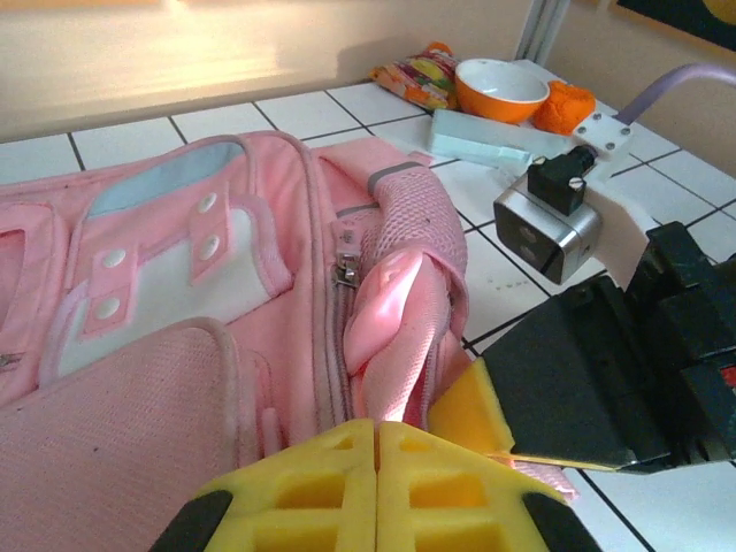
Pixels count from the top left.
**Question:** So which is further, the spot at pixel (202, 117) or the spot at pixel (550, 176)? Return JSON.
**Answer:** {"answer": "spot at pixel (202, 117)"}

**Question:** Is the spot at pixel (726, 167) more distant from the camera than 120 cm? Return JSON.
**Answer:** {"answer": false}

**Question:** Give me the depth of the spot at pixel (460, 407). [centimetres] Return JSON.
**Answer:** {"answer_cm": 17.1}

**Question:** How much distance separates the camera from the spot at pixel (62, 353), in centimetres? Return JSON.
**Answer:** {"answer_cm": 23.2}

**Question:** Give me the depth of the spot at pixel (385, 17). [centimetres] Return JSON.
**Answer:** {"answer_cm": 62.0}

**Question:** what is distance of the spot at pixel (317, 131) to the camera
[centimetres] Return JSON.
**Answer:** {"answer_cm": 52.5}

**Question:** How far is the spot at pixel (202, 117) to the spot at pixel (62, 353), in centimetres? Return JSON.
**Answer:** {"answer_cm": 35.8}

